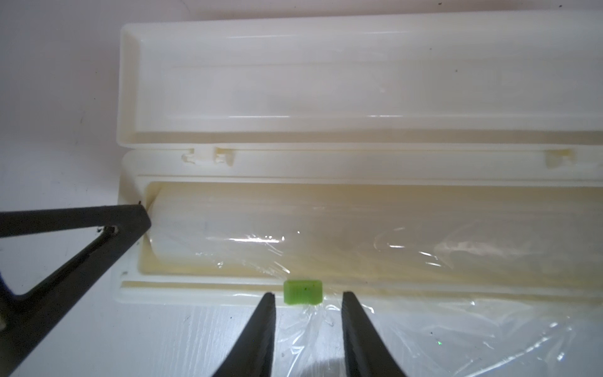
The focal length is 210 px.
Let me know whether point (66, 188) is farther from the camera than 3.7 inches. Yep
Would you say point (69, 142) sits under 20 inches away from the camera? Yep
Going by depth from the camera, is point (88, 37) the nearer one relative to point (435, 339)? Nope
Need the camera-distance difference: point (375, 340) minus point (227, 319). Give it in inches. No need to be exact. Approx. -5 inches
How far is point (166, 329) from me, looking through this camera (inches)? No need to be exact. Approx. 8 inches
